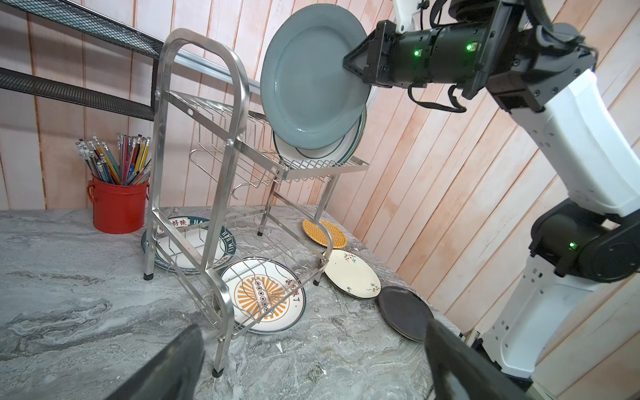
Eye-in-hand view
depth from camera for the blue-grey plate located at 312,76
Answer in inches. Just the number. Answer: 16.2
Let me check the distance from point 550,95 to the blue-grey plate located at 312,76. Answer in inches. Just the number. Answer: 12.9
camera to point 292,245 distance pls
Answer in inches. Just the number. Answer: 28.4
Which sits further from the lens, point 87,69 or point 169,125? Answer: point 169,125
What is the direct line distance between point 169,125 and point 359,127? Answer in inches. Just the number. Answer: 19.6
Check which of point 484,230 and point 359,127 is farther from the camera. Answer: point 484,230
